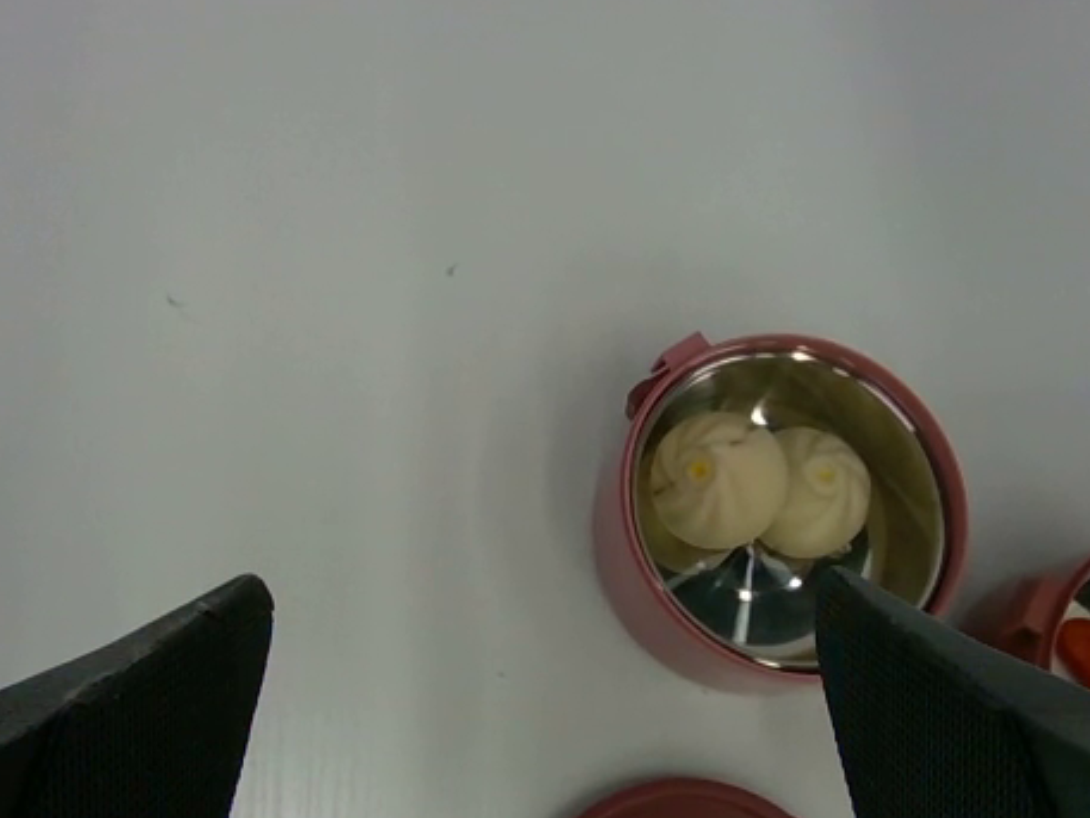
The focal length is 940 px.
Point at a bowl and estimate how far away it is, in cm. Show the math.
Location: (738, 609)
Edges: (781, 335), (781, 685)
Size in pixels = 685 − 335 = 350 px
Real size ≈ 14.3 cm
Distance from the camera = focal length × real size / size in pixels = 940 × 14.3 / 350 = 38.4 cm
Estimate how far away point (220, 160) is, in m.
0.458
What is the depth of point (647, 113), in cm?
49.5
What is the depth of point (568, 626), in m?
0.410
